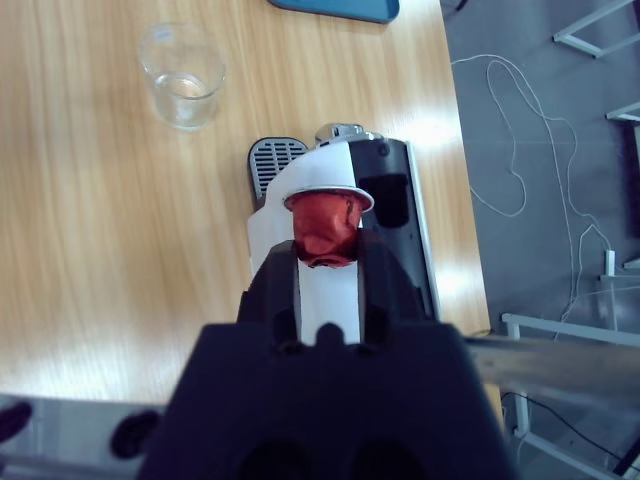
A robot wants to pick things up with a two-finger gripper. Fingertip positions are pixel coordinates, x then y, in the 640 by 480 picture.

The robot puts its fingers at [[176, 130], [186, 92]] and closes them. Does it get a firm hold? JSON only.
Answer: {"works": true}

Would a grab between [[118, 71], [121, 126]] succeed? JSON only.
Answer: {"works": false, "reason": "misses"}

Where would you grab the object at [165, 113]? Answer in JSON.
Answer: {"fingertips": [[175, 84], [185, 132]]}

